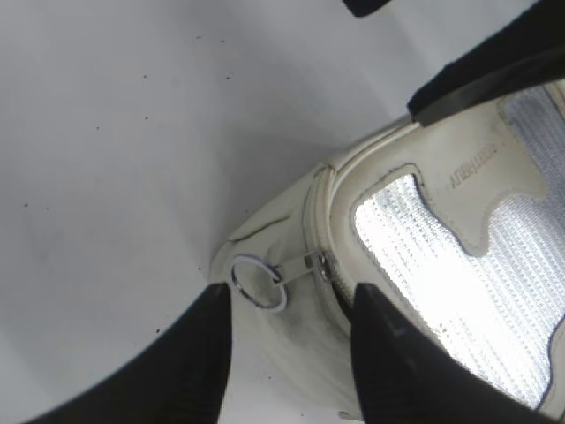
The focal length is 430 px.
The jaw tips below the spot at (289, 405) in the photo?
No
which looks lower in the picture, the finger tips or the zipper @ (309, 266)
The finger tips
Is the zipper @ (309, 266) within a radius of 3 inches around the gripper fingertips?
Yes
